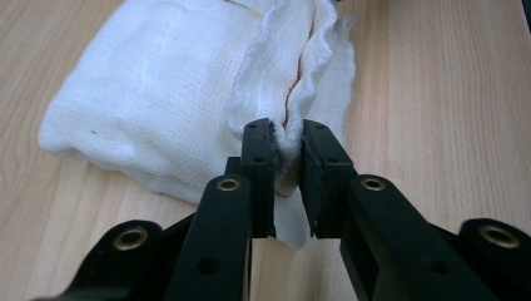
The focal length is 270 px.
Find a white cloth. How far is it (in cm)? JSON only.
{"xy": [194, 67], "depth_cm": 11.2}
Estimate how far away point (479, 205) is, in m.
0.124
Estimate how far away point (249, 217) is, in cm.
6.5
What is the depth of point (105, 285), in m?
0.048
